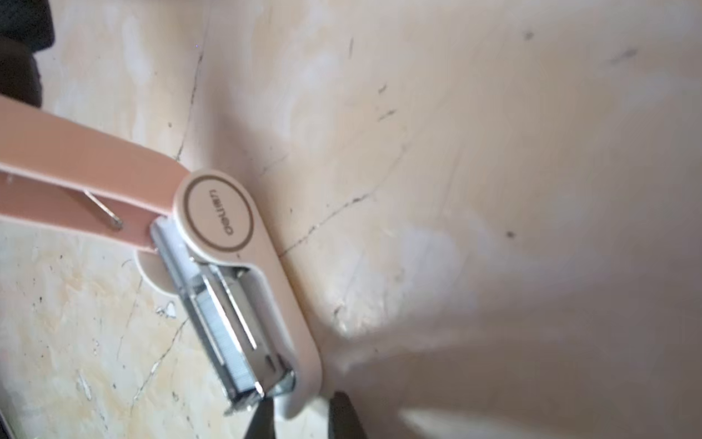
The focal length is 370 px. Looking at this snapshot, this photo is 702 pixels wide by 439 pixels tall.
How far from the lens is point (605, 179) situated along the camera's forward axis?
6.5cm

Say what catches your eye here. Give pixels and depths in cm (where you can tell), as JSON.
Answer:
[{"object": "raised lid", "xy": [18, 141]}, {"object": "open stapler", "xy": [219, 222], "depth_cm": 9.0}]

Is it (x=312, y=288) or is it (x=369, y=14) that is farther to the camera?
(x=312, y=288)

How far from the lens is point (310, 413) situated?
0.109m

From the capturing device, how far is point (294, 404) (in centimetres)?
9.7

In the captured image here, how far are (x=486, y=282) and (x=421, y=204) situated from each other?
0.061ft

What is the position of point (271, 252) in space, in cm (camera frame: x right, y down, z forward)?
(-2.2, 0.8, 10.0)

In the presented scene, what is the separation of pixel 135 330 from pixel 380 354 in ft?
0.407

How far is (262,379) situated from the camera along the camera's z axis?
91 millimetres

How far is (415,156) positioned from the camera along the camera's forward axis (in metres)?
0.079

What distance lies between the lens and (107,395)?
18.6 centimetres

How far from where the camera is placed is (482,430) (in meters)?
0.083

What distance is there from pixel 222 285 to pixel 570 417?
75 mm

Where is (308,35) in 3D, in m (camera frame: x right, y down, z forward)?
(-0.010, -0.041, 0.086)

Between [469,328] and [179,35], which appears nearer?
[469,328]

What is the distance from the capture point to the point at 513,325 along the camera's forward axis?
3.01 inches

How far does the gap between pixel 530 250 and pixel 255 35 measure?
79 millimetres
